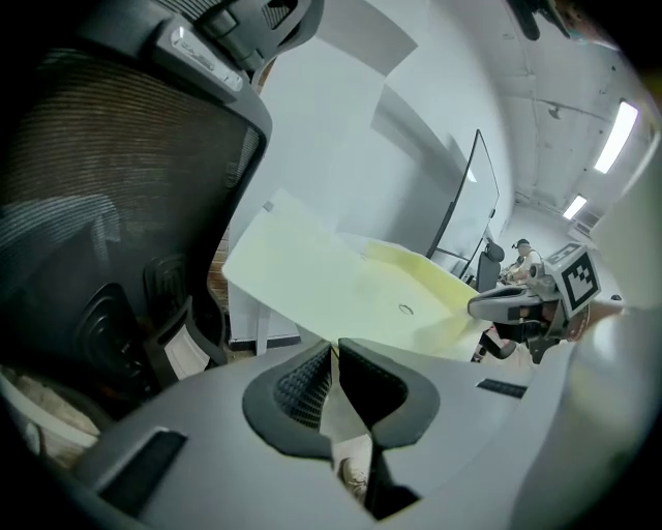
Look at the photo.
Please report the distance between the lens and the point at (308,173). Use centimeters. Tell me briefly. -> The camera is 50 centimetres from the point at (308,173).
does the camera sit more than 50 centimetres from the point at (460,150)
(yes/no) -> yes
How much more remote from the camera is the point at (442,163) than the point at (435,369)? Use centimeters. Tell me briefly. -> About 89 centimetres.
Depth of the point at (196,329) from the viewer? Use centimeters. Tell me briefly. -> Maybe 27 centimetres.
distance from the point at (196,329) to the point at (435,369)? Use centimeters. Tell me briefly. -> Around 42 centimetres.
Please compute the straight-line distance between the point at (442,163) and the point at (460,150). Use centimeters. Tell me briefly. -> Roughly 18 centimetres.
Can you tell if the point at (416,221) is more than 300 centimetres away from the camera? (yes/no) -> no
